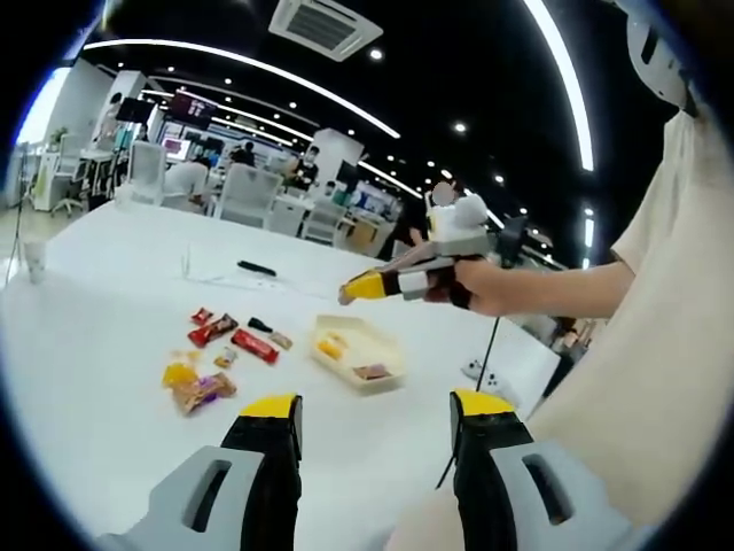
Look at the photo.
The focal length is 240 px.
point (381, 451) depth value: 11 inches
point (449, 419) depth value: 15 inches
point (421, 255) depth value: 12 inches
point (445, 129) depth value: 137 inches
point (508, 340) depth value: 43 inches
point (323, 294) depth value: 27 inches
